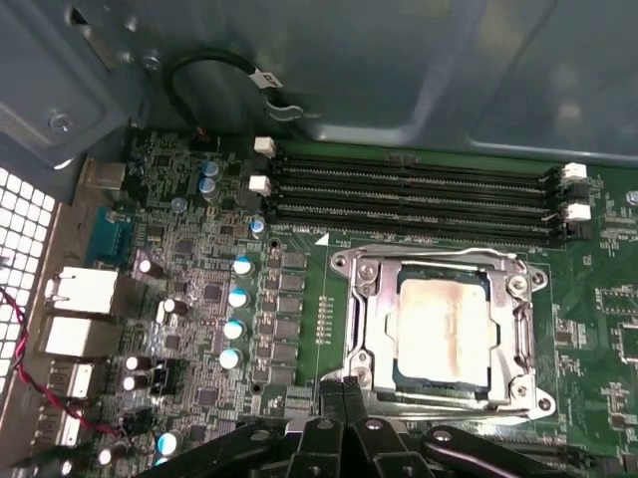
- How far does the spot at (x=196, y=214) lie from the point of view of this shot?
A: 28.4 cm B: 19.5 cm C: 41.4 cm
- B
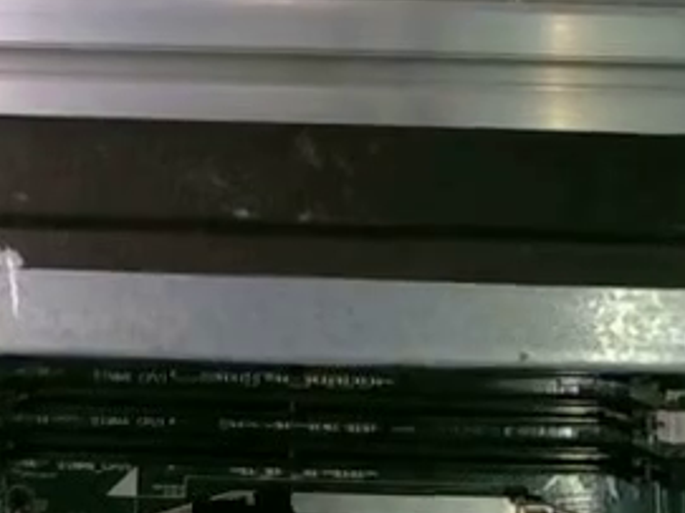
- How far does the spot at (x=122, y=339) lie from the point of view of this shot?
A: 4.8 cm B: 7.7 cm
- B
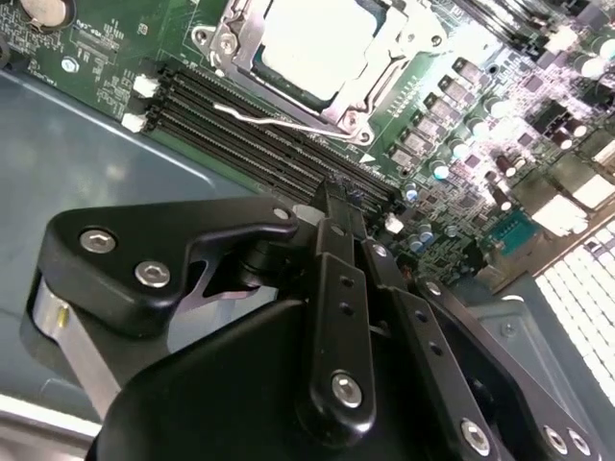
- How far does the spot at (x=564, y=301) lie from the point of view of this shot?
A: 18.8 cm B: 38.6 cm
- A
